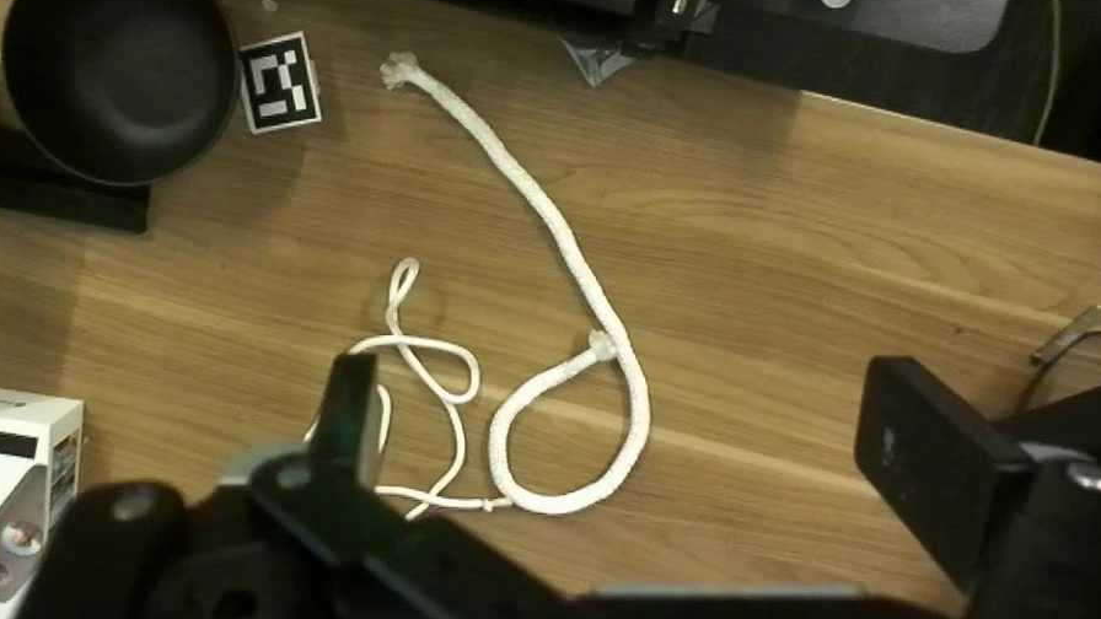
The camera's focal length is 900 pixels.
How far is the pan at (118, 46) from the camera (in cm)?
65.8
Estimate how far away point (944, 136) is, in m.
0.67
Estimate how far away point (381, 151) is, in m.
0.70
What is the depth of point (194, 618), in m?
0.11
